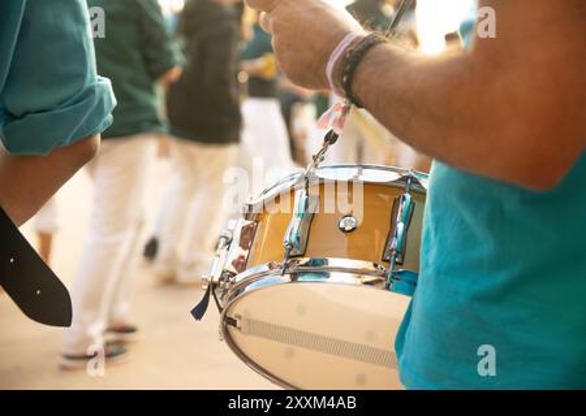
Please work out how wide the snare drum near (x=323, y=277) is.
Approx. 0.32 m
Length of the woven bracelet near (x=354, y=63) (longest side)?
Approx. 0.07 m
How long would the metal clamp on drum near (x=400, y=245) be if I held it up to a ruler?
Approx. 0.15 m
